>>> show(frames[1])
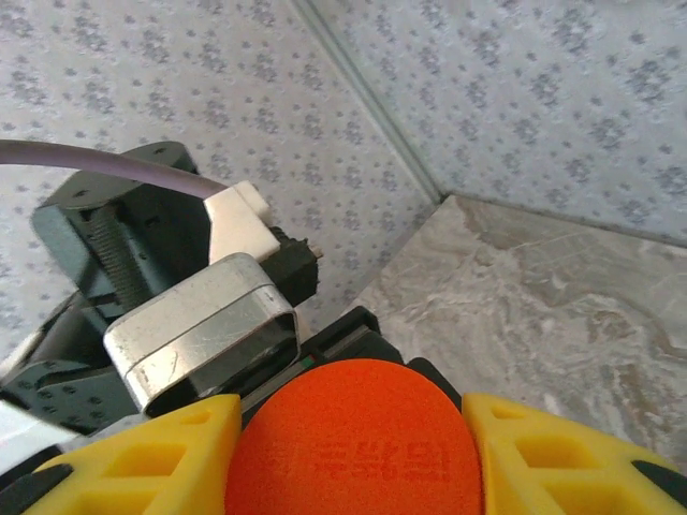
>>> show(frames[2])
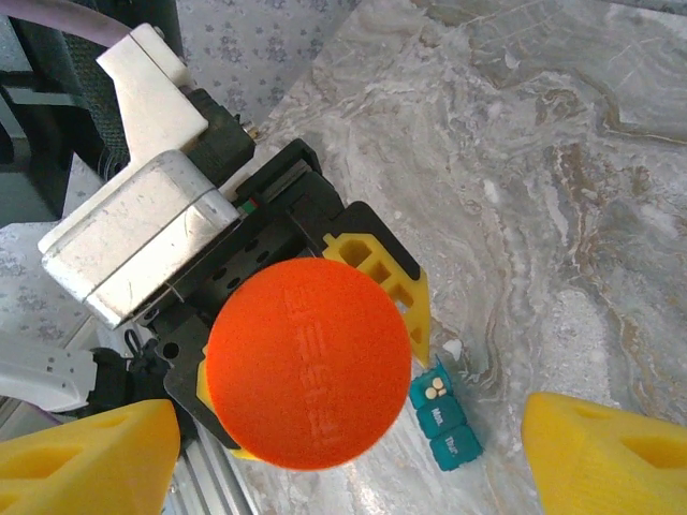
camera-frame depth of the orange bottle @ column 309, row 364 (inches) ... 4
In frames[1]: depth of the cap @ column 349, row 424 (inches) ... 3
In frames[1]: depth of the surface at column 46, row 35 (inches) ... 23
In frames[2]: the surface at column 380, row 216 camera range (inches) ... 21
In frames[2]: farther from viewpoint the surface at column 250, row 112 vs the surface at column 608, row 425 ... surface at column 250, row 112
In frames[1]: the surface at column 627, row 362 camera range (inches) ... 18
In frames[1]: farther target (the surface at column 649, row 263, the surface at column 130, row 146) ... surface at column 130, row 146
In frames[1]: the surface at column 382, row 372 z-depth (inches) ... 4
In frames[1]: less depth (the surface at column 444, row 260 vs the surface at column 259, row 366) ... surface at column 259, row 366
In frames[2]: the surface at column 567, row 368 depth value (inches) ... 15
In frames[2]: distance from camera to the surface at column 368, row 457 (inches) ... 17
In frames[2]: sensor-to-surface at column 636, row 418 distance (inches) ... 3
